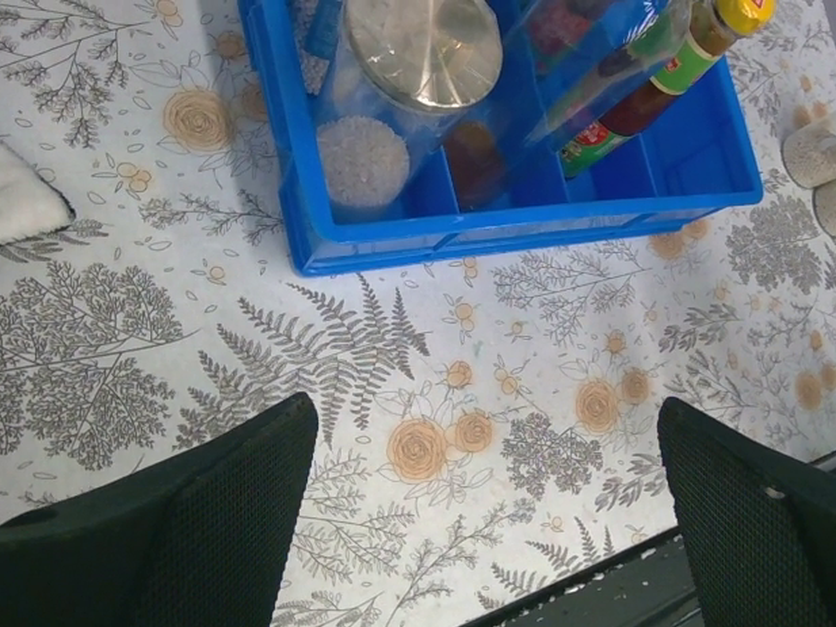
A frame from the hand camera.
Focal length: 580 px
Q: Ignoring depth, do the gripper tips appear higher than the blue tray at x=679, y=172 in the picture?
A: no
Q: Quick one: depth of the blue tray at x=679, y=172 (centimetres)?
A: 50.1
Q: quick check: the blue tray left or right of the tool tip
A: right
